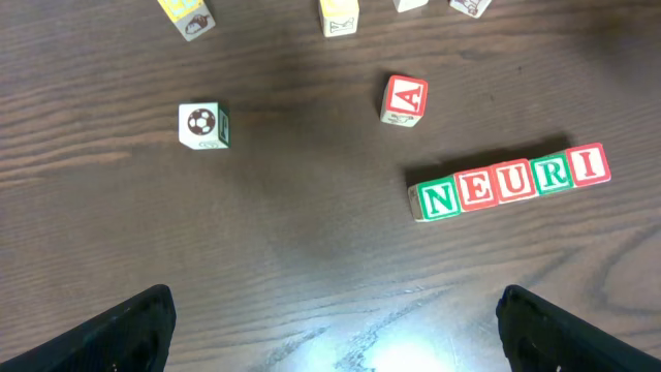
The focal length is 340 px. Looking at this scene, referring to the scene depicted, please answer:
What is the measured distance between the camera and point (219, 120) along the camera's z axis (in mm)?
261

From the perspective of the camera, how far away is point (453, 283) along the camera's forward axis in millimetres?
276

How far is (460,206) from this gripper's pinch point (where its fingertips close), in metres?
0.187

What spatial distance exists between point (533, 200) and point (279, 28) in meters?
0.268

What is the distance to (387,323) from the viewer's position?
0.272m

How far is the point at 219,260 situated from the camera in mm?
275

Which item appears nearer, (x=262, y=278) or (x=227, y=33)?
(x=262, y=278)

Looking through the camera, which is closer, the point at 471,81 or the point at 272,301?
the point at 272,301

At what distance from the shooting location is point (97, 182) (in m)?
0.281

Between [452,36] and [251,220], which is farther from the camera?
[452,36]

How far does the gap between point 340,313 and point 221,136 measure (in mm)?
170

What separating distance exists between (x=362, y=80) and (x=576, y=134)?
0.195 m

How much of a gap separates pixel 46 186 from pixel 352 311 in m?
0.277

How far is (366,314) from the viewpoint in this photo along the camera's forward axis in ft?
0.893

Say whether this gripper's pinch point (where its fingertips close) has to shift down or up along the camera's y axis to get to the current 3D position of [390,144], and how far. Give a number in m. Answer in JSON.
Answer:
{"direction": "up", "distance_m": 0.071}

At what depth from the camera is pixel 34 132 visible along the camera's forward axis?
0.934ft

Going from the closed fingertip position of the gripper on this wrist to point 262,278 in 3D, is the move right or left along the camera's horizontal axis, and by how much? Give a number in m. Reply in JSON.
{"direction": "left", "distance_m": 0.057}

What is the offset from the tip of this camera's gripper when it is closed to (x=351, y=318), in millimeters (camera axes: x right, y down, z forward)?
(16, 72, 176)

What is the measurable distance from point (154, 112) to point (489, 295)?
0.323 m

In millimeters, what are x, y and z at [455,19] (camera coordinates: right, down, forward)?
(111, -153, 302)

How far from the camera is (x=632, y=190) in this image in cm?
28.8

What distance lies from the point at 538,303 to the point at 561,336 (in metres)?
0.013

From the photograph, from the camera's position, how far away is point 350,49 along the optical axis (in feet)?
0.975

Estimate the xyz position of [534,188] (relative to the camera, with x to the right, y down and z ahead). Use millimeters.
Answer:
(155, 0, 256)

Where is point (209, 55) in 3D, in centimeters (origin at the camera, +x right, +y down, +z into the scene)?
(-10.9, -11.7, 29.4)
